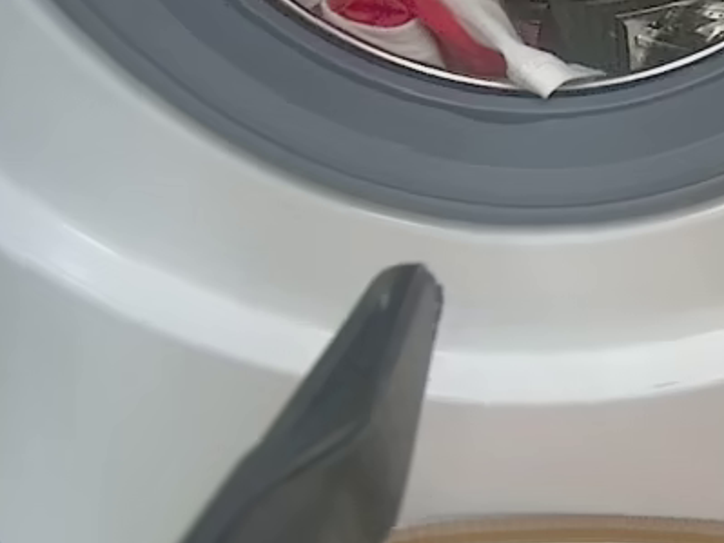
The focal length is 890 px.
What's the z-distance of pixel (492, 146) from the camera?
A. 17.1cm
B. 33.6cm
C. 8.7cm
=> B. 33.6cm
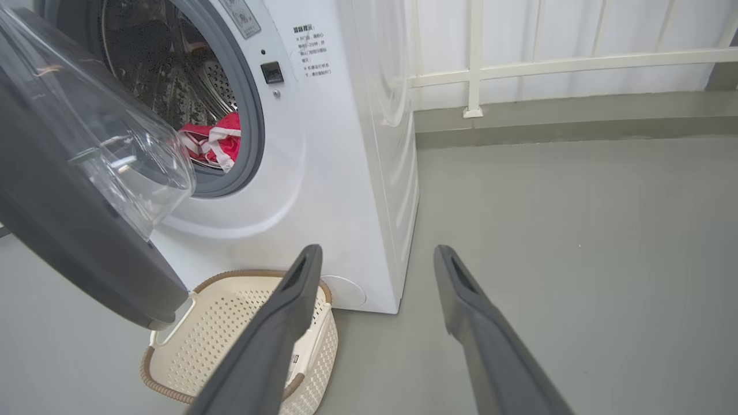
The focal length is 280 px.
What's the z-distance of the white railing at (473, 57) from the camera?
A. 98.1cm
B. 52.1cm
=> A. 98.1cm
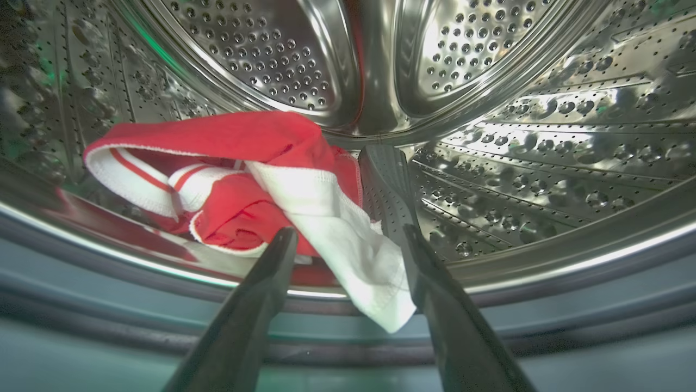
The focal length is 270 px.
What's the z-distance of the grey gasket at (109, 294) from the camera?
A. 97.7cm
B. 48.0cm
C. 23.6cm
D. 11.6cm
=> D. 11.6cm
